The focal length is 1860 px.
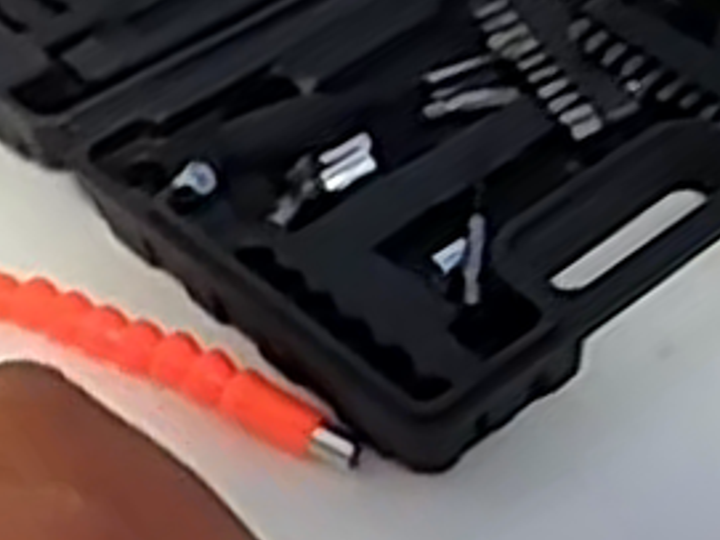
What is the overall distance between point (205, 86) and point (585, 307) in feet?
0.491

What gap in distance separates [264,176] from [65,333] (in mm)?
83

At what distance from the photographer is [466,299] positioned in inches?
21.17

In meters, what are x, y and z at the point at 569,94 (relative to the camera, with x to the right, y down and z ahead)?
(0.067, -0.056, 0.588)

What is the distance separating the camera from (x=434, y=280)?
54.8 cm

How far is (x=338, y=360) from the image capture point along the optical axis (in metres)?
0.520

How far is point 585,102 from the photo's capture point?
0.584 meters

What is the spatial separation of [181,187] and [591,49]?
13.7 centimetres

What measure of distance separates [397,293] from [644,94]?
119mm

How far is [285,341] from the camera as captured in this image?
0.533 m

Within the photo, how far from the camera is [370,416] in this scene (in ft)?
1.681

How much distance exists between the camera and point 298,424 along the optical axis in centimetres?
51.7

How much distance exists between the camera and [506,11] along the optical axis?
625 mm

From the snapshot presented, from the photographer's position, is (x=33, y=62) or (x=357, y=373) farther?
(x=33, y=62)

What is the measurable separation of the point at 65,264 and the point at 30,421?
1.381 feet

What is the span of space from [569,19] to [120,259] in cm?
16.1

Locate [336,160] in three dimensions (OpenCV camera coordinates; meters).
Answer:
(-0.007, -0.035, 0.595)

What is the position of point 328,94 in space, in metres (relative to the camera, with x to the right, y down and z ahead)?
(-0.010, -0.056, 0.596)

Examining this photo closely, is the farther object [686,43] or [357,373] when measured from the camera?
[686,43]

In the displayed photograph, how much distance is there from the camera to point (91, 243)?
1.914 ft
